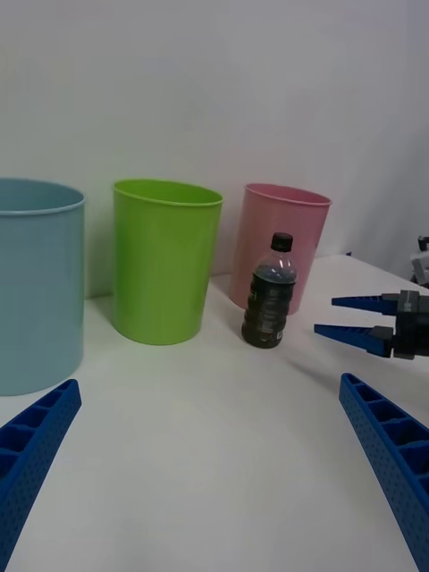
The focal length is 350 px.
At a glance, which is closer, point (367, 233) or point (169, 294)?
point (169, 294)

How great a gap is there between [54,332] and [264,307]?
0.278m

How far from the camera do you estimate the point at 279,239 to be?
47.7 cm

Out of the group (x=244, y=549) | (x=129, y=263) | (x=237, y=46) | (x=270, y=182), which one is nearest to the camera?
(x=244, y=549)

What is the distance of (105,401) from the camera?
0.397 m

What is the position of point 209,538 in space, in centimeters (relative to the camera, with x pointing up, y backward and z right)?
(-20.4, -28.4, -0.3)

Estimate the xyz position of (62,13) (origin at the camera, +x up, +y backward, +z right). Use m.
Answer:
(0.329, -0.418, -0.181)

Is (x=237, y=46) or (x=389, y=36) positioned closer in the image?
(x=237, y=46)

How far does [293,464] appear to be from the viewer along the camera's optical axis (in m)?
0.357

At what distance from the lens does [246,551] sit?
0.278 metres

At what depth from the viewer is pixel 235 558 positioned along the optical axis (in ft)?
0.897

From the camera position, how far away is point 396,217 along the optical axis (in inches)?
46.52

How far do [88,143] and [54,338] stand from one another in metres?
0.285

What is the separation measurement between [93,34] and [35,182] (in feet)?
0.667

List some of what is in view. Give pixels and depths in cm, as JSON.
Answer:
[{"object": "bottle", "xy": [269, 291], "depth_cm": 49.4}]

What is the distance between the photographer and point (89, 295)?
2.004ft

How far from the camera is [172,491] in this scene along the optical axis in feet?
1.032

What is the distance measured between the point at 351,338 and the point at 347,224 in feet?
2.214
